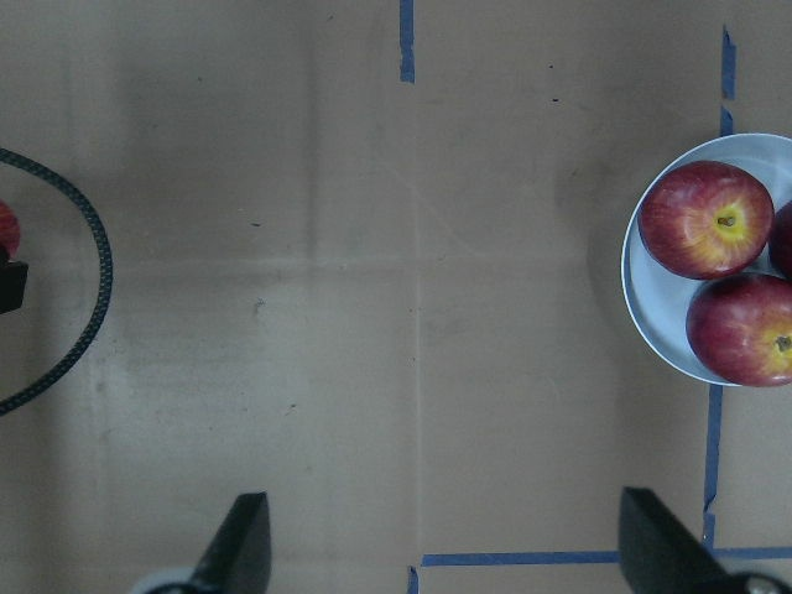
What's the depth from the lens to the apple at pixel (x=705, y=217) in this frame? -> 0.359 metres
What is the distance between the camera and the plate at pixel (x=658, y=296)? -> 0.425 metres
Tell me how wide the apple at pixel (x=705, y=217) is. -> 0.077 metres
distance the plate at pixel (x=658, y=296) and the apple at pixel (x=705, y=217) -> 0.082 metres
